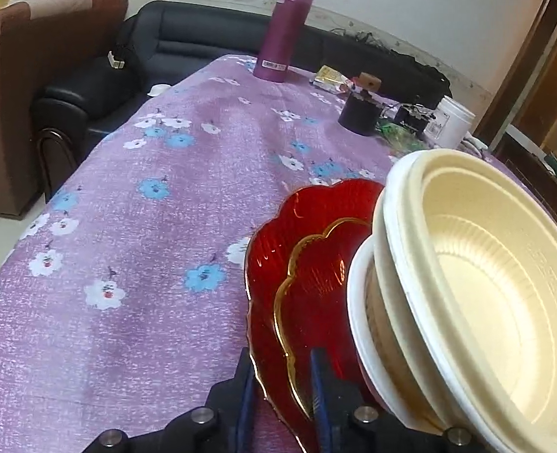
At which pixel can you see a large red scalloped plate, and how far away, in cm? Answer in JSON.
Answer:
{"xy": [273, 250], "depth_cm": 14.1}

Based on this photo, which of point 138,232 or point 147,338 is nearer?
point 147,338

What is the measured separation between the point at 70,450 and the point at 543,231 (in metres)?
0.26

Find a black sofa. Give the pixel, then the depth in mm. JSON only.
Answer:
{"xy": [189, 46], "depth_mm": 1280}

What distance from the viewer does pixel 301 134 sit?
35.7 centimetres

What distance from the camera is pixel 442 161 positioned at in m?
0.13

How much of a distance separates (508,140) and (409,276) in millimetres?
1811

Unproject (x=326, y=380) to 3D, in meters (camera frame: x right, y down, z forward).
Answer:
(0.014, 0.046, 0.083)

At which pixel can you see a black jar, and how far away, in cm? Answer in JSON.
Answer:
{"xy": [360, 111], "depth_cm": 42.4}

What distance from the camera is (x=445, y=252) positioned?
0.15m

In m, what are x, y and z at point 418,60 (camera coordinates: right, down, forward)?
(0.830, -1.054, 1.532)

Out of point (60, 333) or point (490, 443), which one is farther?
point (60, 333)

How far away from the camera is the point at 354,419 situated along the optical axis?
2.54 inches

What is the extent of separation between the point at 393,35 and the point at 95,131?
162.1 cm

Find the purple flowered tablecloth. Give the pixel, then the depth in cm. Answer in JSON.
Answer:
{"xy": [129, 260], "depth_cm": 15.4}

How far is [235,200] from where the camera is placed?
214mm

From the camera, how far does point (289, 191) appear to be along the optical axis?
24.0 cm

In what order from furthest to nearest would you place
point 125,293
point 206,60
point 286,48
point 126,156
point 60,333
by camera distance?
point 206,60, point 286,48, point 126,156, point 125,293, point 60,333

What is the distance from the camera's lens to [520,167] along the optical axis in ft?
3.87

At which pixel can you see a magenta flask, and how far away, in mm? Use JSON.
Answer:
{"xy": [285, 29], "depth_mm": 484}

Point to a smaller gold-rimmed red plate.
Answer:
(318, 285)

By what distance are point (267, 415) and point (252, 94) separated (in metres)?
0.43

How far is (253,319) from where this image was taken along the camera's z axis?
0.374 ft
